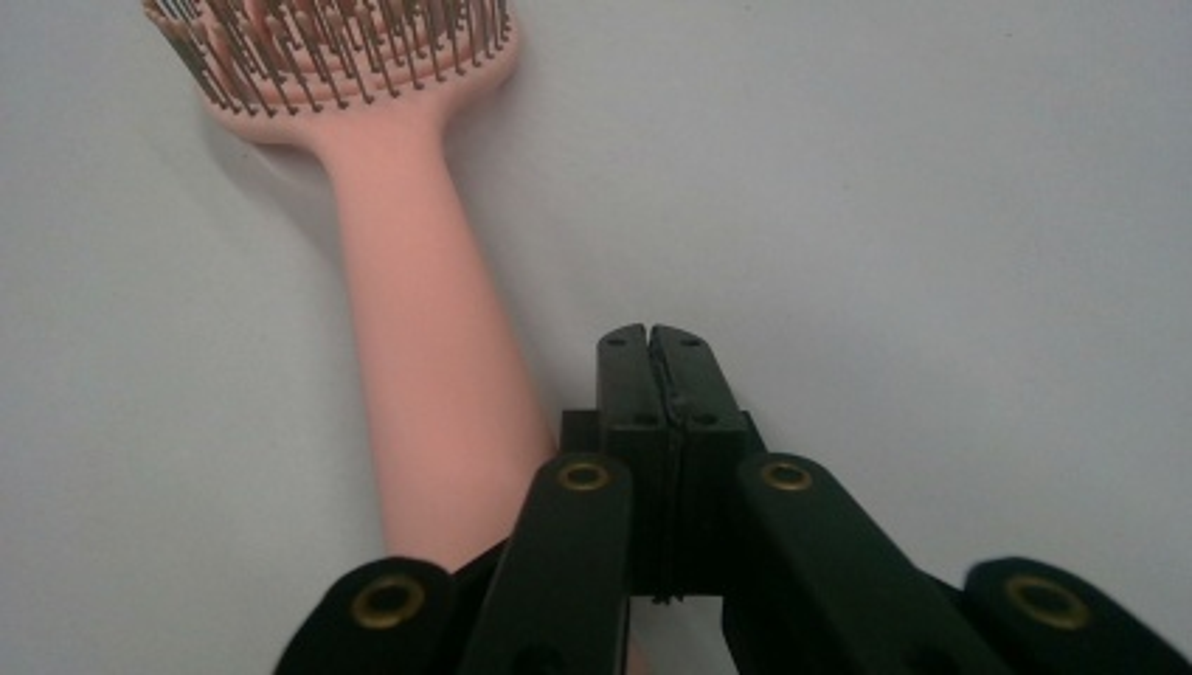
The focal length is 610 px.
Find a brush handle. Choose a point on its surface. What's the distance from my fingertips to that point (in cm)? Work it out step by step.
Where the fingertips would meet: at (642, 384), depth ≈ 11.2 cm
Brush handle: at (456, 423), depth ≈ 8.5 cm
Forward = object depth - fingertip depth = 8.5 - 11.2 = -2.7 cm
Right of the fingertips ≈ -2.8 cm
Down from the fingertips ≈ 0.3 cm
Total distance = sqrt(forward^2 + right^2 + down^2) = sqrt((-2.7)^2 + (-2.8)^2 + 0.3^2) = 3.9 cm
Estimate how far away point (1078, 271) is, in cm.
12.9
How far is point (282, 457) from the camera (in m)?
0.11
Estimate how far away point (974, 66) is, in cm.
15.4
